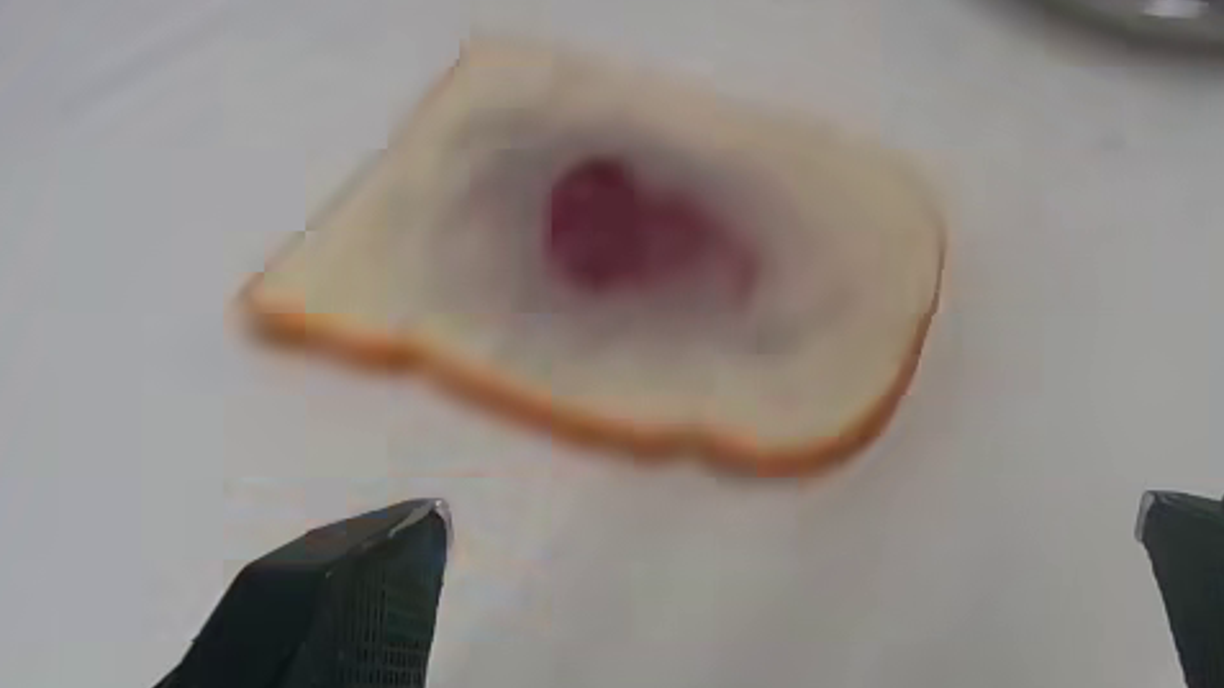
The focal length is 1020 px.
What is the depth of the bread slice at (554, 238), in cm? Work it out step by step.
True size ~ 13.8 cm
Endpoints: (356, 179), (918, 348)
Size in the image = sqrt((918 - 356)**2 + (348 - 179)**2) = 587 px
Distance = focal length * true size / size in the image = 1020 * 13.8 / 587 = 24.0 cm
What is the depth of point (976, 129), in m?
0.282
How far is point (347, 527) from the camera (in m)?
0.091
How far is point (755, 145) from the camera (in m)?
0.272
